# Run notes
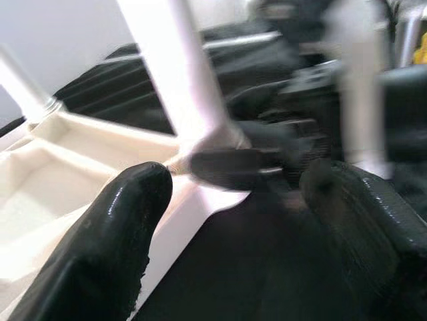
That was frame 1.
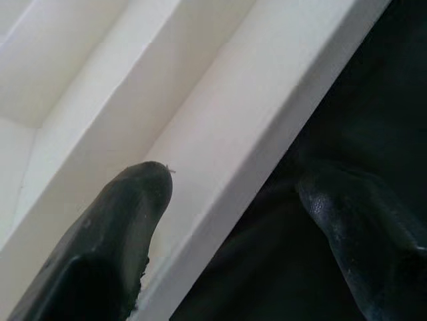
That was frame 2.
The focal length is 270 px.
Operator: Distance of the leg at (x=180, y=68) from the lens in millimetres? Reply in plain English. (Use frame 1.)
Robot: The leg at (x=180, y=68) is at a depth of 138 millimeters.
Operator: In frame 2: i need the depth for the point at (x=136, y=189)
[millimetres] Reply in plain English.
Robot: In camera coordinates, the point at (x=136, y=189) has a depth of 74 millimeters.
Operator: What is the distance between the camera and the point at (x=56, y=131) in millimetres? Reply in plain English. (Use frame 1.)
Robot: The photo places the point at (x=56, y=131) at a depth of 351 millimeters.
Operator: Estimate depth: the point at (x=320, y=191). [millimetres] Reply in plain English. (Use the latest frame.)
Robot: The z-distance from the camera to the point at (x=320, y=191) is 82 millimeters.
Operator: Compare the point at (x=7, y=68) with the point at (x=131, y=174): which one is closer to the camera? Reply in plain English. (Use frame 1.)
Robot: Comparing how far the point at (x=7, y=68) and the point at (x=131, y=174) are from the camera, the nearer is the point at (x=131, y=174).
